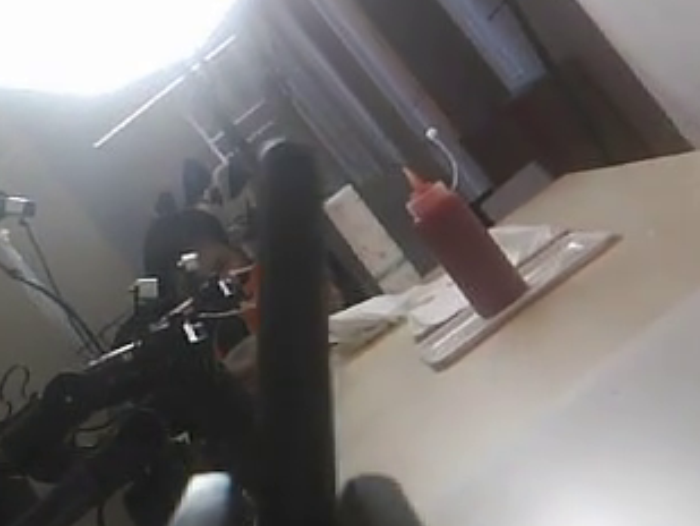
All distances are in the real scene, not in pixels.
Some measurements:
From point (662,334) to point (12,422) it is 0.70 m.
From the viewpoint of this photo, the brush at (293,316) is 0.12 m away.
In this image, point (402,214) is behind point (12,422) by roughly 1.03 m.
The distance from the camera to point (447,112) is 3.78 m.
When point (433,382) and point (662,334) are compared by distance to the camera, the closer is point (662,334).
